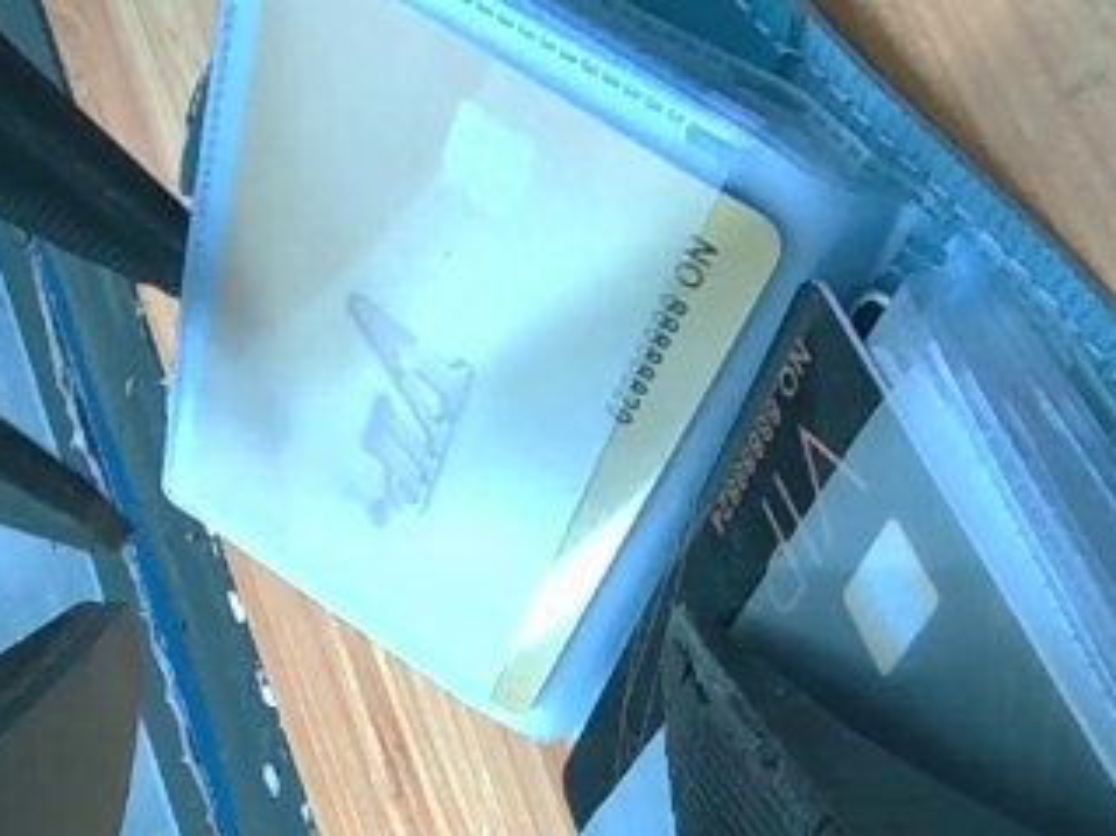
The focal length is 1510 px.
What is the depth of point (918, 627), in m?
0.11
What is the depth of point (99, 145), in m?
0.17
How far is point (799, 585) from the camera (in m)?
0.13
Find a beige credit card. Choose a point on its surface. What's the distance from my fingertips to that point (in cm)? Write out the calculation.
Where the fingertips would meet: pixel (387, 637), depth ≈ 14.9 cm
Beige credit card: pixel (477, 306), depth ≈ 15.0 cm
Ahead = object depth - fingertip depth = 15.0 - 14.9 = 0.1 cm
Right of the fingertips ≈ 0.9 cm
Down from the fingertips ≈ -3.3 cm
Distance = √(ahead² + right² + down²) = √(0.1² + 0.9² + (-3.3)²) = 3.4 cm
